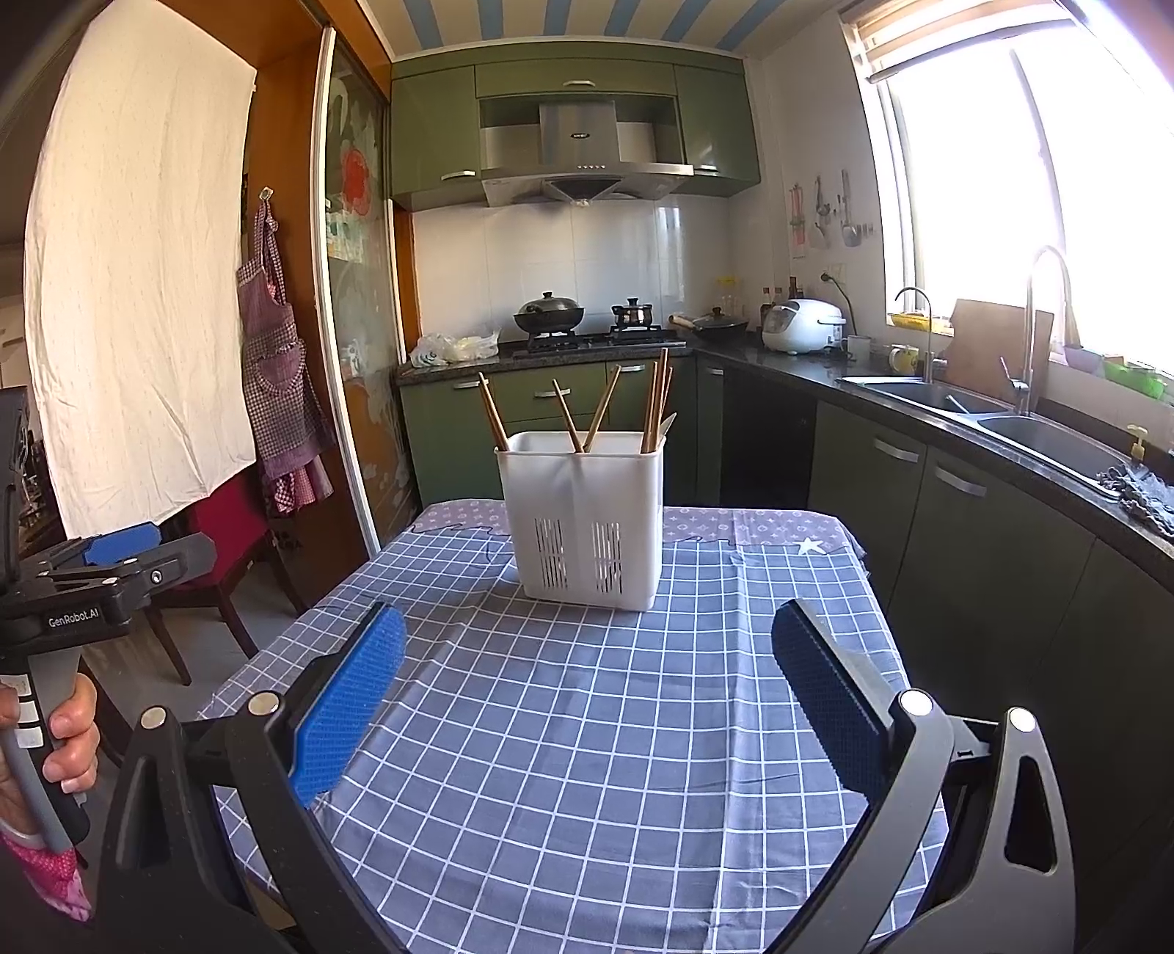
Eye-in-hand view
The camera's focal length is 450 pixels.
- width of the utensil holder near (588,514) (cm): 14.1
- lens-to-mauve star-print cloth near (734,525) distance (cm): 55.2
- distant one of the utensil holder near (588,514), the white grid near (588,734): utensil holder
